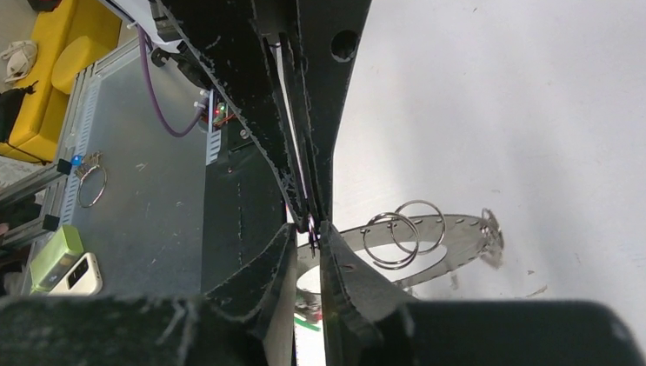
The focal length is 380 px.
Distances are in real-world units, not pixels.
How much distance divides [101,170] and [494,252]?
684 millimetres

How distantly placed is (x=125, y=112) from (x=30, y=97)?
6.386 feet

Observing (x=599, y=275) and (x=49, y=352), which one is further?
(x=599, y=275)

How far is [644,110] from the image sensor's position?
1.070 ft

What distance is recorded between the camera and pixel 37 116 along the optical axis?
201.8 cm

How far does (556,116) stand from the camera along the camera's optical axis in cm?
35.7

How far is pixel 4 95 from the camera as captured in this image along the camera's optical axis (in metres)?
2.104

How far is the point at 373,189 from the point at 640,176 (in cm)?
22.9

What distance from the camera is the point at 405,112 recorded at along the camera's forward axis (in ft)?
1.427

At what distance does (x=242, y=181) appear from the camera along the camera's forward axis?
513 mm

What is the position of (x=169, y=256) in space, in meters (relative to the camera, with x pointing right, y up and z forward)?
(-0.221, -0.105, 0.529)

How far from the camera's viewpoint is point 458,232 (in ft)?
1.151

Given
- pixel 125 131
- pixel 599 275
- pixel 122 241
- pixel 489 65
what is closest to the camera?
pixel 599 275

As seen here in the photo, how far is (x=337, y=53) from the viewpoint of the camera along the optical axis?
106 millimetres

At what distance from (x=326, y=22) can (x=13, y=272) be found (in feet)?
3.278

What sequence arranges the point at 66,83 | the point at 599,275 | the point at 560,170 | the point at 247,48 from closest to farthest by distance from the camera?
the point at 247,48 < the point at 599,275 < the point at 560,170 < the point at 66,83

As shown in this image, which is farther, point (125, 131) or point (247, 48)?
point (125, 131)

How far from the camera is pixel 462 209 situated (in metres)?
0.365

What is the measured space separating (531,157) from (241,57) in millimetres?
335

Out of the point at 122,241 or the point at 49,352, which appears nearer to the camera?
the point at 49,352

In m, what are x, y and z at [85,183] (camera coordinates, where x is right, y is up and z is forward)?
(-0.461, -0.002, 0.708)

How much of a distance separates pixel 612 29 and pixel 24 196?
3.462ft

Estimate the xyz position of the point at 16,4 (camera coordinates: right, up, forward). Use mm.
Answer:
(-2136, 1240, 2526)
